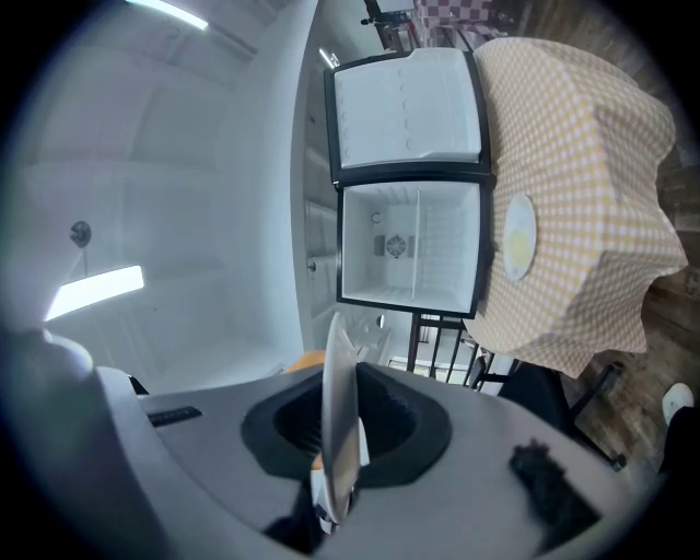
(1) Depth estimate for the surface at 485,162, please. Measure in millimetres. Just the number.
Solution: 294
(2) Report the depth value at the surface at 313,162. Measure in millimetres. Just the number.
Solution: 3573
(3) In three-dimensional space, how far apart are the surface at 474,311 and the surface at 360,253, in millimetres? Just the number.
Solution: 441
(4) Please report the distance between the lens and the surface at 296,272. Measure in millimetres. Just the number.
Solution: 1663
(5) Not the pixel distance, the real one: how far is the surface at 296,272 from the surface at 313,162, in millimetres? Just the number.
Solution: 3480
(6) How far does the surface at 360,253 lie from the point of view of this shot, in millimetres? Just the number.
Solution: 638
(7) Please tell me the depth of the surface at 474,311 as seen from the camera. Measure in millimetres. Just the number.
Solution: 420
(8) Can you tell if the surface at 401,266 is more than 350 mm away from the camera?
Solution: Yes
